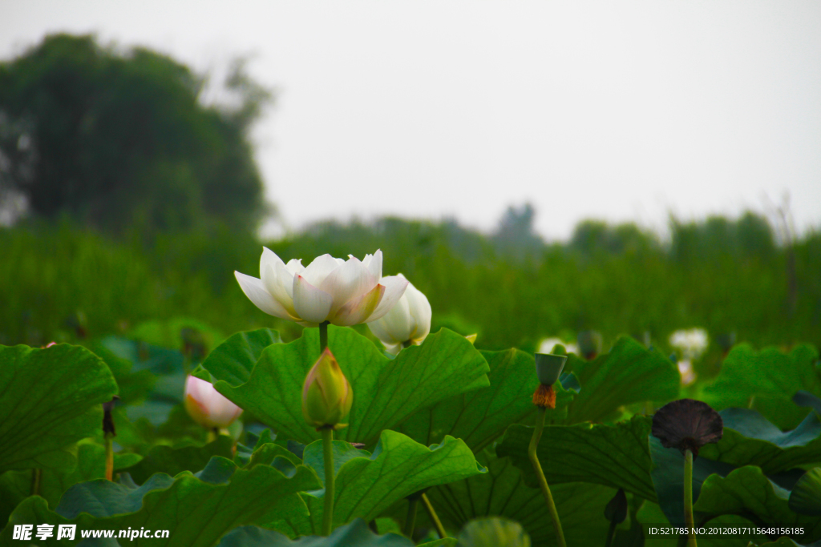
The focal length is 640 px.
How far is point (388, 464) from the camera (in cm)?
71.9
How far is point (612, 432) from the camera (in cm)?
86.1
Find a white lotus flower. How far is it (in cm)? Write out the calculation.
Location: (322, 289)
Endpoints: (240, 286), (403, 293)
Size in the image = sqrt((403 - 240)^2 + (293 - 286)^2) = 163 px
Real size: about 20.7 cm
Depth = focal length * real size / size in the image = 640 * 20.7 / 163 = 81.3 cm
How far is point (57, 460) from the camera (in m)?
0.913
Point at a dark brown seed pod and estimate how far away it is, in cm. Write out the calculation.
Location: (687, 424)
Endpoints: (653, 424), (723, 426)
Size in the image = sqrt((723 - 653)^2 + (426 - 424)^2) = 70 px
Real size: about 8.1 cm
Depth = focal length * real size / size in the image = 640 * 8.1 / 70 = 74.1 cm
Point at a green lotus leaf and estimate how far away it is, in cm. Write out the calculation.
Location: (364, 375)
Endpoints: (220, 392), (487, 370)
Size in the image = sqrt((487 - 220)^2 + (392 - 370)^2) = 268 px
Real size: about 34.0 cm
Depth = focal length * real size / size in the image = 640 * 34.0 / 268 = 81.2 cm
